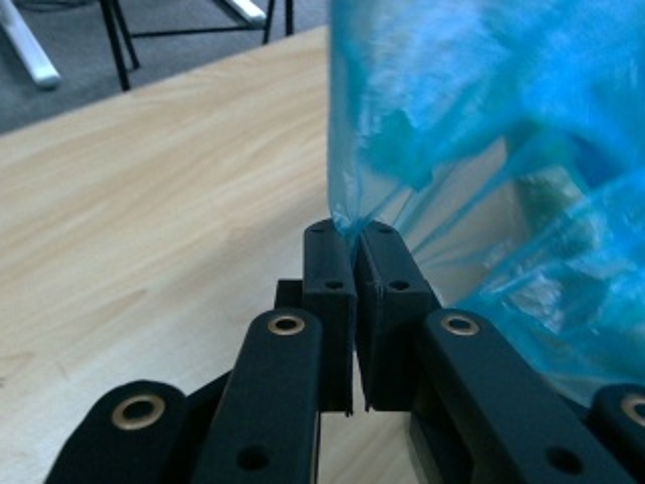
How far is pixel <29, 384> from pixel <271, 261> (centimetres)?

As the crow flies, pixel <29, 384> to pixel <271, 261> is 15.9 centimetres.

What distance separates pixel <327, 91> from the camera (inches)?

Pixel <327, 91> is at a depth of 16.7 inches.

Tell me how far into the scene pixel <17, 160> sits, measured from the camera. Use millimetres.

The camera sees pixel <17, 160> at a depth of 332 millimetres.

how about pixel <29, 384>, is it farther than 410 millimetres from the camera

nope

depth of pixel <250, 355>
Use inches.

The estimated depth of pixel <250, 355> from the camera is 2.6 inches.

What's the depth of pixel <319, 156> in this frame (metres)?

Measured from the camera, pixel <319, 156> is 0.370 metres away.

